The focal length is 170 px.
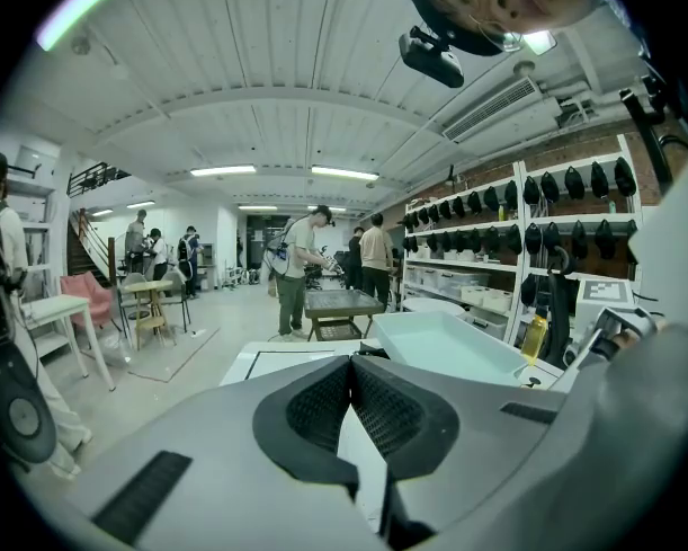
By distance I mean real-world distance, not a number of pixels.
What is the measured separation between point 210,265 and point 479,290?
619.6cm

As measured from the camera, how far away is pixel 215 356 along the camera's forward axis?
1.588m

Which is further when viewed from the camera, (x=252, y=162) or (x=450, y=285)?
(x=252, y=162)

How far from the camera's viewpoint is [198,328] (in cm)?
214.6

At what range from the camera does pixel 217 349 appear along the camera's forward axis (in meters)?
1.729

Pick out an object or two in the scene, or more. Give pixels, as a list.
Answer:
- pan (449,344)

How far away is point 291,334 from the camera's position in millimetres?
2174

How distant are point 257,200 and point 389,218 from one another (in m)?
4.509

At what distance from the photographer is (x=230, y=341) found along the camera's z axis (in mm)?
1943

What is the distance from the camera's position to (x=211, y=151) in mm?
2411

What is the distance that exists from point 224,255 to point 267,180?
8.824ft

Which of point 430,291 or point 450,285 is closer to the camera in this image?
point 450,285

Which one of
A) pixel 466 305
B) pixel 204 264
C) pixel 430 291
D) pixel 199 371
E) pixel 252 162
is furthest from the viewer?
pixel 204 264

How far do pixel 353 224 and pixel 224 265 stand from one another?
14.765 ft

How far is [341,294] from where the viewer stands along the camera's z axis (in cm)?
182.6

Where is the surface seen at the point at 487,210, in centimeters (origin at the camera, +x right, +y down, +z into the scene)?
(194.3, -88.7, 181.7)

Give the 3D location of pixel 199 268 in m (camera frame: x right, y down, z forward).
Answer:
(-4.210, -0.185, 4.127)

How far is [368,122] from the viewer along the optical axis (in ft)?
6.704
